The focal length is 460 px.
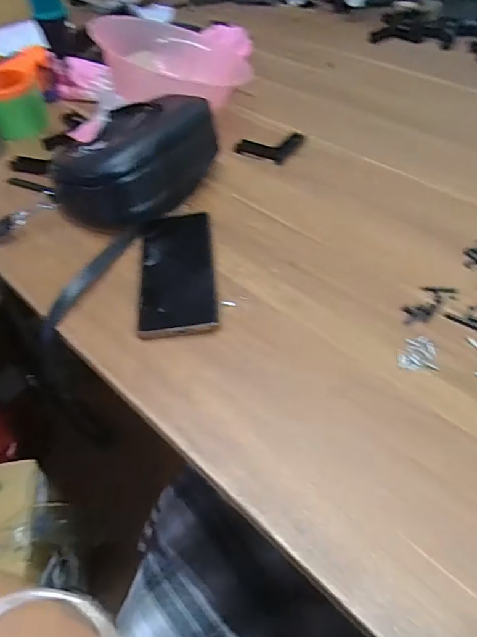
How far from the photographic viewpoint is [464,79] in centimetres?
72.3

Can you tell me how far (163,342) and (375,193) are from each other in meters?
0.32

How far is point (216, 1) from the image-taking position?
40.66 inches

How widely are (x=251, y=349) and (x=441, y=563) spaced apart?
0.676 ft

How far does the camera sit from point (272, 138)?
0.61 meters

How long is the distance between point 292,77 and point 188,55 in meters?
0.19

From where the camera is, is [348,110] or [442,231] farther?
[348,110]

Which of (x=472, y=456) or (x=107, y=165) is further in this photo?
(x=107, y=165)

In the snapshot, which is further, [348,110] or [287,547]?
[348,110]

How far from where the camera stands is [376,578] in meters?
0.28

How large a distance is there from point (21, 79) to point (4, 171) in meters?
0.14

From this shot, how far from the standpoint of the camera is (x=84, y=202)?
19.57 inches

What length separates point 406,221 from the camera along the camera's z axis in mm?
514

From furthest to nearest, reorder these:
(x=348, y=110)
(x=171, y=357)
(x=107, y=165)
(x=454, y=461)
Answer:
1. (x=348, y=110)
2. (x=107, y=165)
3. (x=171, y=357)
4. (x=454, y=461)

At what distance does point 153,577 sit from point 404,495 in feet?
0.95

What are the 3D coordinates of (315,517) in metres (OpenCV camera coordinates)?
(0.052, 0.135, 0.311)

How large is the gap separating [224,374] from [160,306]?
0.47 metres

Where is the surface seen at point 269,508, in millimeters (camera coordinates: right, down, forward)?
(21, 130, 314)

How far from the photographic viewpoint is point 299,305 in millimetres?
429

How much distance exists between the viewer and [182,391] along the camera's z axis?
0.37 m

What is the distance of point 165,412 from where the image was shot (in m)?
0.36

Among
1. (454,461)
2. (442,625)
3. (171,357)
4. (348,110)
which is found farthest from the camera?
(348,110)

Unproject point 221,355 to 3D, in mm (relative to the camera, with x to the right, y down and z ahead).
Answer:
(-15, 32, 398)
